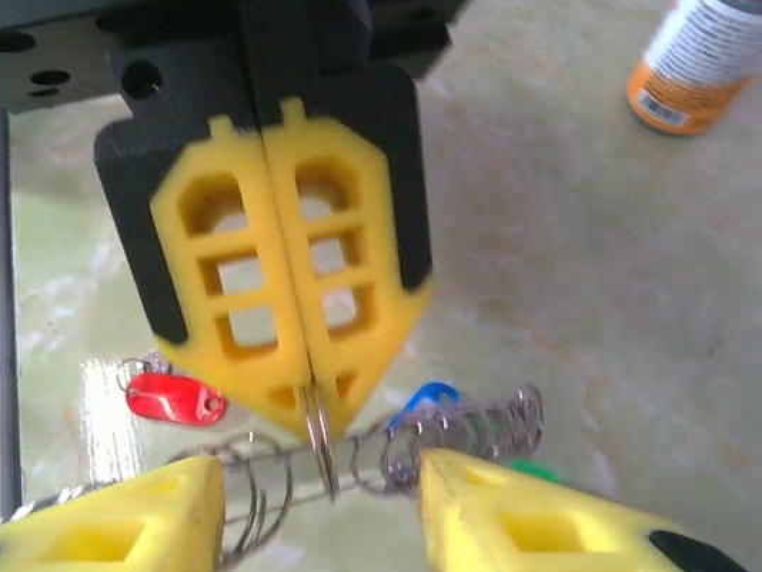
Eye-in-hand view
Operator: how far is the red-tagged key at <176, 398> off the gripper centerline, left or right?
Robot: Left by 7 centimeters
Operator: What's the range from the camera to the red-tagged key at <176, 398>?
Robot: 26 centimeters
Operator: Along the approach axis only, how far from the fingertips to the blue tag at <428, 398>?
Robot: 13 centimeters
Operator: Checking alignment with the blue tag at <428, 398>: does the arm go left or right?
Robot: Right
